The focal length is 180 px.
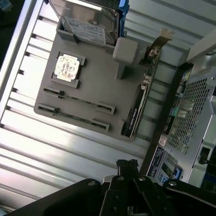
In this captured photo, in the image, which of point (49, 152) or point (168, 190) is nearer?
point (168, 190)

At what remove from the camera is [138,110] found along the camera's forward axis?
289 millimetres

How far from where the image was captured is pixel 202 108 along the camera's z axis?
8.85 inches

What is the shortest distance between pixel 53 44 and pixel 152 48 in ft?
0.657

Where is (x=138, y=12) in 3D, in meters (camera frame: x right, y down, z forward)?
(0.065, -0.201, 0.370)

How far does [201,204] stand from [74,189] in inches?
2.52

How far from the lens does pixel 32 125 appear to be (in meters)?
0.376

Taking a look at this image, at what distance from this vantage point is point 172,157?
10.60 inches

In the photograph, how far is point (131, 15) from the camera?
371 mm

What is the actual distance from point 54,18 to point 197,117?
1.104ft

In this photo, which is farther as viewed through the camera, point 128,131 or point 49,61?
point 49,61

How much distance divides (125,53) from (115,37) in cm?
8.8

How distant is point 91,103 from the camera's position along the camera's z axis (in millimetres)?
357

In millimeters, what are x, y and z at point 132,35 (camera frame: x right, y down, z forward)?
(53, -152, 371)

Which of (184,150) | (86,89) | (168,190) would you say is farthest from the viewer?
(86,89)

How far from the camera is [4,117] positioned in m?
0.377

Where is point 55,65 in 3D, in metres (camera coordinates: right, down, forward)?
(-0.105, -0.086, 0.363)

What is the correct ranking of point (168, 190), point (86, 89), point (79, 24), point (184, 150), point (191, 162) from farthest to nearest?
point (86, 89) > point (79, 24) > point (184, 150) > point (191, 162) > point (168, 190)

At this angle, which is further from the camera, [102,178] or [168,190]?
[102,178]

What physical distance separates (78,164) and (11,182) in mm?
146

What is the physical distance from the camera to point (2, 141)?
378 millimetres

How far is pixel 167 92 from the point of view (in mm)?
367

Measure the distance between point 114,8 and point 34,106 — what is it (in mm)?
250
